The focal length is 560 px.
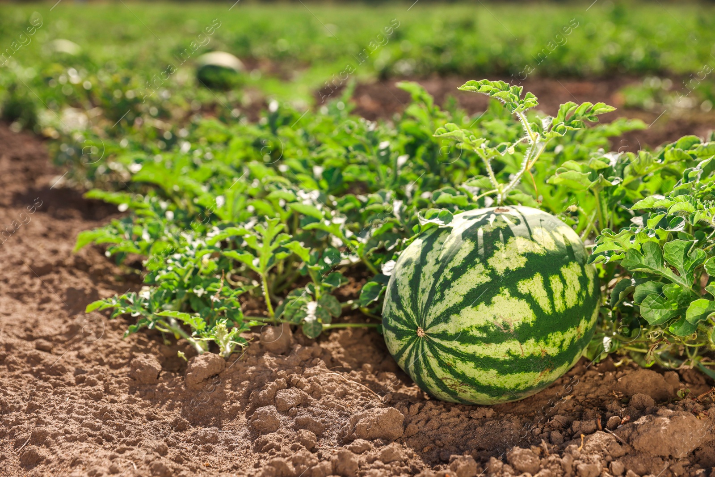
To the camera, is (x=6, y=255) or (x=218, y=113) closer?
(x=6, y=255)

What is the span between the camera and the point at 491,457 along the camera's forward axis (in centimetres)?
189

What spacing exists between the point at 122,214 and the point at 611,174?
3.37 m

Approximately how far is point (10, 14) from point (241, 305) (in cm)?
1712

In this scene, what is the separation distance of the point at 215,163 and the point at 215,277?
108 cm

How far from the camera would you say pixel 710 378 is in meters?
2.36

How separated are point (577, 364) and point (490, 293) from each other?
76 cm

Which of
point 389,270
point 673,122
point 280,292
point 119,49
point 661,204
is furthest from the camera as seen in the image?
point 119,49

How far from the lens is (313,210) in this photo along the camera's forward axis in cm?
264

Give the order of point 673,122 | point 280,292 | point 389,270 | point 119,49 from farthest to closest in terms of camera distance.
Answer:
point 119,49 → point 673,122 → point 280,292 → point 389,270

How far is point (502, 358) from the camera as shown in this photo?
1997mm

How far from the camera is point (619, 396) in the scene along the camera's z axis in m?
2.26

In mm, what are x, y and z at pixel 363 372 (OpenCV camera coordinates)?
(28, 589, 2479)

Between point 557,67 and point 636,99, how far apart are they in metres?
2.06

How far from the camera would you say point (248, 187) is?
123 inches

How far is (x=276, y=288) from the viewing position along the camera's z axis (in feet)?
9.92

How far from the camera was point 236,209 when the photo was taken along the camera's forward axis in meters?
2.93

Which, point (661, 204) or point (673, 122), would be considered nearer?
point (661, 204)

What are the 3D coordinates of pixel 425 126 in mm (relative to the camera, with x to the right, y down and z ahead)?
(372, -610, 3080)

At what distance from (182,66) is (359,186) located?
6.98 m

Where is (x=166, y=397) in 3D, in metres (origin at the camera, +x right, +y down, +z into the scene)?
(-0.79, 0.66, 2.33)

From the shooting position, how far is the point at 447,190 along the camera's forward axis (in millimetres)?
2555

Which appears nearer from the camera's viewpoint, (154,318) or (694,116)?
(154,318)
